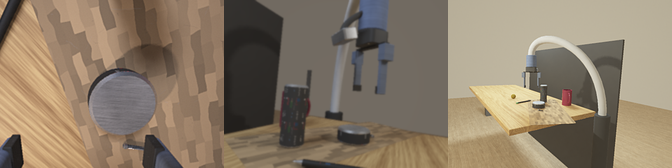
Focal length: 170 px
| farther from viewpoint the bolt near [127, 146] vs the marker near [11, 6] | the bolt |
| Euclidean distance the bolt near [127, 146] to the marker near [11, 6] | 24 cm |
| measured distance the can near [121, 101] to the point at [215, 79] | 14 cm |
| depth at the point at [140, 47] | 24 cm |
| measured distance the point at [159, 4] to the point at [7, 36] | 19 cm |
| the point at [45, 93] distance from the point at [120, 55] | 11 cm |
